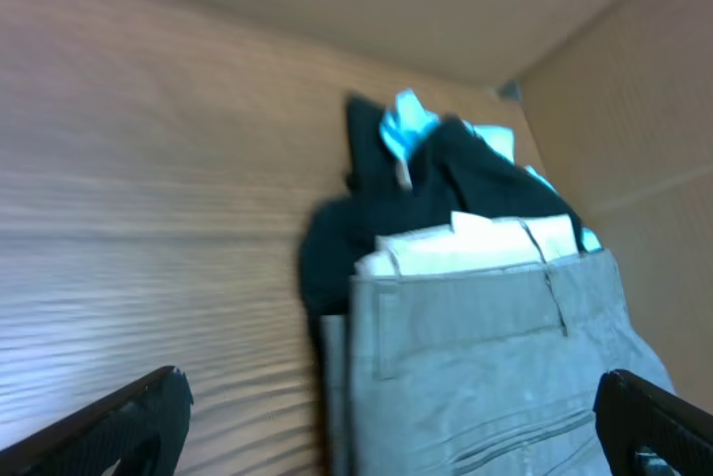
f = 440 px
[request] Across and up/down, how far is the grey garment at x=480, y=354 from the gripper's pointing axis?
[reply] right 5.1 centimetres, down 9.7 centimetres
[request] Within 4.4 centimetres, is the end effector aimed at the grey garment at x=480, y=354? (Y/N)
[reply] N
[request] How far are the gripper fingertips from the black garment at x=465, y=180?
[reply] 26.5 centimetres
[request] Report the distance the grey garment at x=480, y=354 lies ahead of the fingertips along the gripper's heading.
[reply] 12.8 centimetres
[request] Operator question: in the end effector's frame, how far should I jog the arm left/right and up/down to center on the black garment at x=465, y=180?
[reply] right 5.7 centimetres, down 3.3 centimetres
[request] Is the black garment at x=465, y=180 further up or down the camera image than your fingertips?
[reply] up
